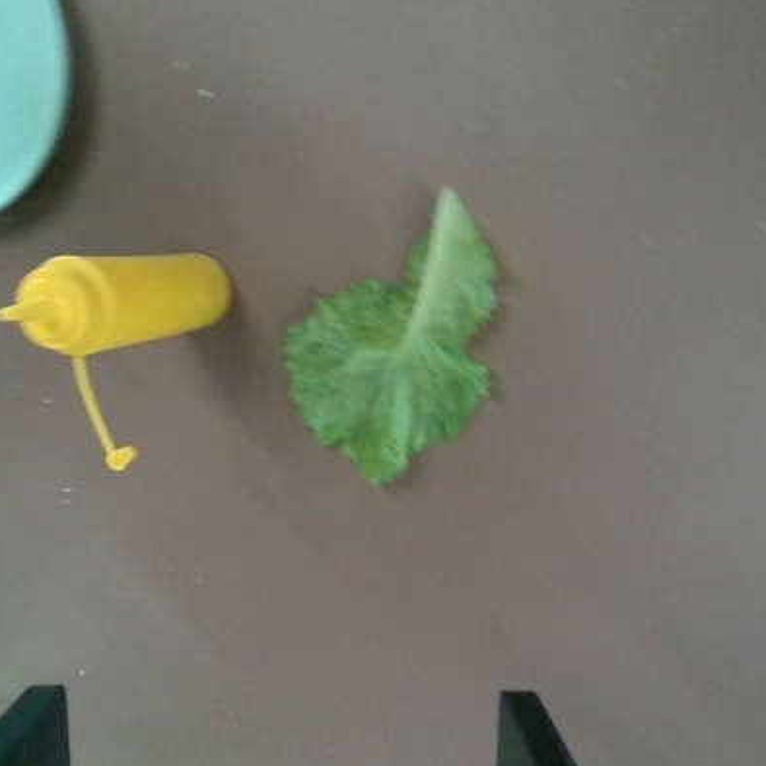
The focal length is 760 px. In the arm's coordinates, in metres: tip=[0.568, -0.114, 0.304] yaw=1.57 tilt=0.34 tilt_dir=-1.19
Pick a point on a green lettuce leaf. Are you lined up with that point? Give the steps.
Green lettuce leaf: pixel (387, 383)
Spot straight below the gripper: (475, 418)
Error right in the picture ≈ -0.049 m
Error up in the picture ≈ 0.022 m
Picture right, in the arm's axes = (cos(yaw), sin(yaw)) = (cos(1.57), sin(1.57)) = (0.001, 1.000)
Picture up, in the arm's axes = (-sin(yaw), cos(yaw)) = (-1.000, 0.001)
Move = error right × picture right + error up × picture up = -0.049 × (0.001, 1.000) + 0.022 × (-1.000, 0.001) = (-0.022, -0.049) m
New position = tip + move = (0.568, -0.114) + (-0.022, -0.049) = (0.546, -0.163) m
Length of the move = √((-0.022)² + (-0.049)²) = 0.054 m
Lined up (within 0.02 m)? 0.054 ≥ 0.02, so no
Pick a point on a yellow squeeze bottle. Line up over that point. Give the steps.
Yellow squeeze bottle: pixel (82, 306)
Spot straight below the gripper: (475, 418)
Error right in the picture ≈ -0.163 m
Error up in the picture ≈ 0.075 m
Picture right, in the arm's axes = (cos(yaw), sin(yaw)) = (cos(1.57), sin(1.57)) = (0.001, 1.000)
Picture up, in the arm's axes = (-sin(yaw), cos(yaw)) = (-1.000, 0.001)
Move = error right × picture right + error up × picture up = -0.163 × (0.001, 1.000) + 0.075 × (-1.000, 0.001) = (-0.075, -0.163) m
New position = tip + move = (0.568, -0.114) + (-0.075, -0.163) = (0.493, -0.277) m
Length of the move = √((-0.075)² + (-0.163)²) = 0.179 m
Lined up to begin with (within 0.02 m)? 0.179 ≥ 0.02, so no
